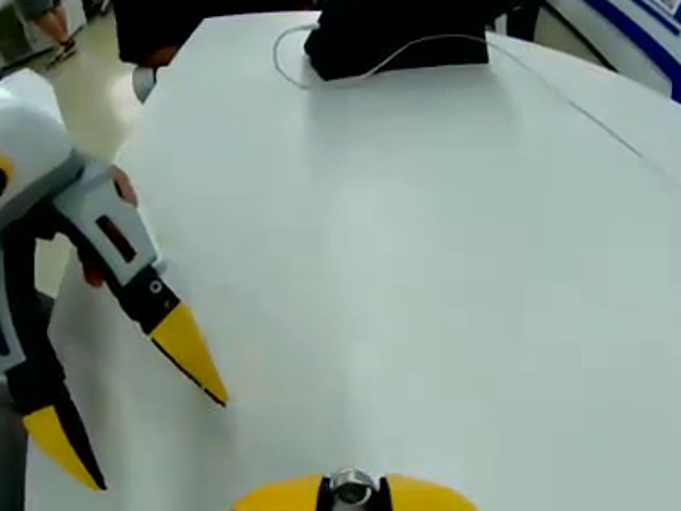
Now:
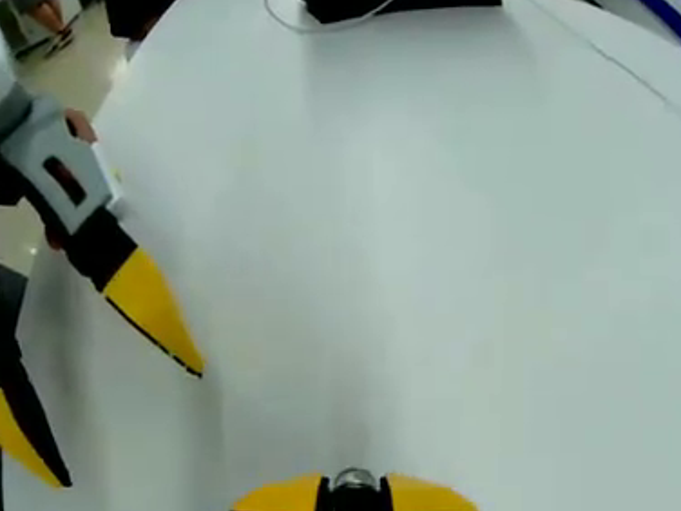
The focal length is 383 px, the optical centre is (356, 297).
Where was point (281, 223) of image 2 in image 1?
[285, 272]
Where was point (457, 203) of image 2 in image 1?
[433, 259]
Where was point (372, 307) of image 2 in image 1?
[358, 345]
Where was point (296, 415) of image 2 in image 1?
[293, 431]
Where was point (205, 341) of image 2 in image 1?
[219, 368]
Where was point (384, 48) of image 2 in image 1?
[379, 109]
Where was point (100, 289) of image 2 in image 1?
[147, 332]
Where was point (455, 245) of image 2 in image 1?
[429, 296]
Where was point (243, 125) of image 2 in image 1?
[253, 179]
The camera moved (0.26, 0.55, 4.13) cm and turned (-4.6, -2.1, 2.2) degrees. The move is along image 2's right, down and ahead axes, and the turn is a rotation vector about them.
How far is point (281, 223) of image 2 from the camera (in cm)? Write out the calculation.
In image 1: (285, 272)
Lens distortion: small
With the camera's turn undone = (285, 272) rotated by (4.6, 2.1, -2.2) degrees = (297, 244)
Shift in y = 244 - 223 = 21 px
Pixels from centre = 244 - 297 = -53 px
Depth = (focal length · move down - pixels from centre · move ahead) / shift = (383 · 0.55 - (-53) · 4.13) / 21 = (210.65 - (-218.89)) / 21 = 429.54 / 21 = 20.5 cm
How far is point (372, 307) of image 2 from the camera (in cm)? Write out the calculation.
In image 1: (358, 345)
Lens distortion: small
With the camera's turn undone = (358, 345) rotated by (4.6, 2.1, -2.2) degrees = (373, 314)
Shift in y = 314 - 307 = 7 px, too small to triangulate
Estimated depth ≈ 18.3 cm
